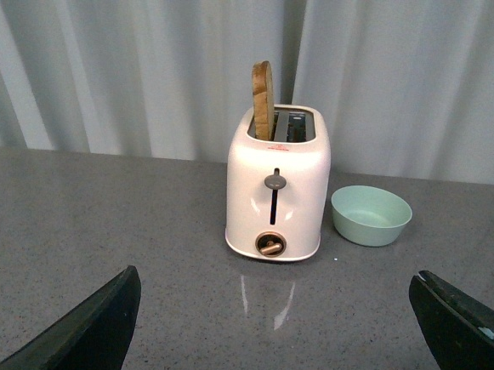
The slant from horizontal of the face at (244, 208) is 88°.
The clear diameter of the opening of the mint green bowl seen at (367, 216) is 11.4 centimetres.
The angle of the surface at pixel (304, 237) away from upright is 2°.
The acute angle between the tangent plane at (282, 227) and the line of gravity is 1°.
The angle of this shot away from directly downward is 63°.
